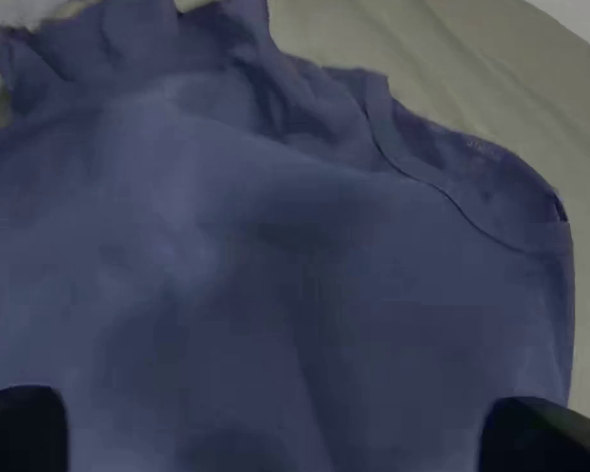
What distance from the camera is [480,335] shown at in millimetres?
156

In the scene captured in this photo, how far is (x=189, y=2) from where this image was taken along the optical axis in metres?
0.29

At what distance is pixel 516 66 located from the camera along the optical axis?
334 mm

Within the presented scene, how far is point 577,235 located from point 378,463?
0.20m

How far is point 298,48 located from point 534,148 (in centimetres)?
20.5

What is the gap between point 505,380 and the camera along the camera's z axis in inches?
5.62

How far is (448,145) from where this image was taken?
8.38 inches

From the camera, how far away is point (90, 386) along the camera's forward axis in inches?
4.88

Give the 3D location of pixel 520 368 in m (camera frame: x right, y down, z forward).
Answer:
(0.110, 0.065, 0.149)

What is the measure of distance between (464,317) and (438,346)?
0.071ft

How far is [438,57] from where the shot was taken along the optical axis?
0.29m

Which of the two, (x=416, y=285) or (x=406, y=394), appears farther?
(x=416, y=285)

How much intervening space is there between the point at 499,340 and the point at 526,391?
2.9cm

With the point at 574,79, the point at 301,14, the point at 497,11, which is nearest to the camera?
the point at 301,14

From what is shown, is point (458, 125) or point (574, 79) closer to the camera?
point (458, 125)

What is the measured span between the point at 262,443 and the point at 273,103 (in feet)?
0.58

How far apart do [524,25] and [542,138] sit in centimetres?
37.6

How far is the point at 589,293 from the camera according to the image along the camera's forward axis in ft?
0.60

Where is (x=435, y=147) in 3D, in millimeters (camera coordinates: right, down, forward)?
(88, -54, 213)

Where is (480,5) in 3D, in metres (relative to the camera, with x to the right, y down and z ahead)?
(0.293, -0.354, 0.448)

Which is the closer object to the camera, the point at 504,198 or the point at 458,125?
the point at 504,198

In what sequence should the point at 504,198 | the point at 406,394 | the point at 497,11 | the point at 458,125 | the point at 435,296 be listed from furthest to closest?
1. the point at 497,11
2. the point at 458,125
3. the point at 504,198
4. the point at 435,296
5. the point at 406,394

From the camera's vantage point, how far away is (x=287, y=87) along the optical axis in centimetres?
20.2
